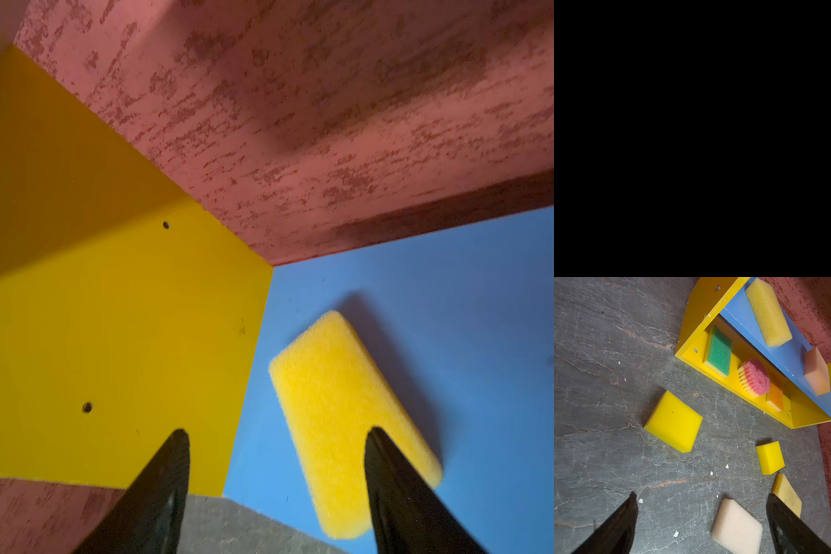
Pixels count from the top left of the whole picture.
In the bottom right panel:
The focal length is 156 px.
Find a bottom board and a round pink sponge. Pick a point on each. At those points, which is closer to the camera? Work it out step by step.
Bottom board: at (787, 416), depth ≈ 57.5 cm
Round pink sponge: at (755, 377), depth ≈ 42.8 cm
Comparison: 42.8 < 57.5
Closer: round pink sponge
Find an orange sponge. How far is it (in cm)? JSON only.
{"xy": [775, 395], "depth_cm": 52.2}
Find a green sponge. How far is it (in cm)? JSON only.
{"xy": [718, 352], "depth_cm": 38.5}
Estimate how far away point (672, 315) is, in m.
0.369
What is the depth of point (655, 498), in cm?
24.7
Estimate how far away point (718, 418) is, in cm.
37.6
